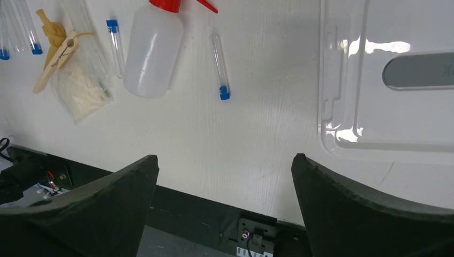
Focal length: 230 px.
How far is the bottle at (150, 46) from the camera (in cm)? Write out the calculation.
Physical size: about 5.8 cm
Opposite edges: (130, 43), (178, 51)
Size in pixels = sqrt((178 - 130)^2 + (51 - 43)^2) = 49 px
Depth = focal length * physical size / size in pixels = 230 * 5.8 / 49 = 27.2 cm
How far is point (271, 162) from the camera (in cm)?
34.5
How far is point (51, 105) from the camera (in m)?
0.455
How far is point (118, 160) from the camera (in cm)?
45.9
